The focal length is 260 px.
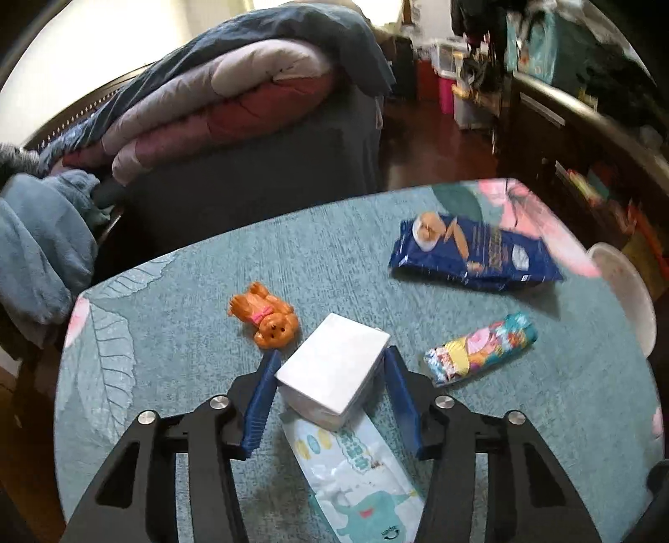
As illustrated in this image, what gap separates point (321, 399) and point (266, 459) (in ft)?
0.183

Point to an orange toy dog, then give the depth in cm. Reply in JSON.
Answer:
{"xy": [268, 321], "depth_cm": 13.9}

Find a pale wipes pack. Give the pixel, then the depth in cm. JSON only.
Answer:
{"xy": [360, 472], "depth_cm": 9.1}

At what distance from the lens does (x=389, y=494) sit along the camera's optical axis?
0.084m

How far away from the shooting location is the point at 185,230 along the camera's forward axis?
21.15 inches

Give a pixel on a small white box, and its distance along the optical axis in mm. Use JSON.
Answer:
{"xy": [334, 366], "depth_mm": 112}

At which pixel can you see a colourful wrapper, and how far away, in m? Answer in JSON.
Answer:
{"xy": [480, 349], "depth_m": 0.121}

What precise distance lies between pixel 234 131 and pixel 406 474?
46.3cm

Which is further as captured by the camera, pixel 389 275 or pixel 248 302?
pixel 389 275

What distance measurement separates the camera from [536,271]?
0.479 ft

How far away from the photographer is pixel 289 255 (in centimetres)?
19.3

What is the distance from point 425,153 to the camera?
4.278ft

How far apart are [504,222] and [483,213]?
0.073 feet

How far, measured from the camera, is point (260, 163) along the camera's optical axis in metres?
0.391

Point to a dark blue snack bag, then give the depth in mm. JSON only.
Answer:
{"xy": [473, 254], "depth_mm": 167}

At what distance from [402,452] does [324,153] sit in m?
0.406

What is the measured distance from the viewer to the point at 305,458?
0.317 ft

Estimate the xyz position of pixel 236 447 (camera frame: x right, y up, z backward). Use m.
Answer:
(-0.028, -0.048, -0.061)

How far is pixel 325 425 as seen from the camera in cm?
10.4

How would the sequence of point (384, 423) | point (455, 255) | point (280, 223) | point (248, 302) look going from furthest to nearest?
point (280, 223), point (455, 255), point (248, 302), point (384, 423)

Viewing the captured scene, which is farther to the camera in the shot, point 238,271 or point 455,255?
point 238,271

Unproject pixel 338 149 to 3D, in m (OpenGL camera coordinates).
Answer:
(0.013, 0.222, -0.372)
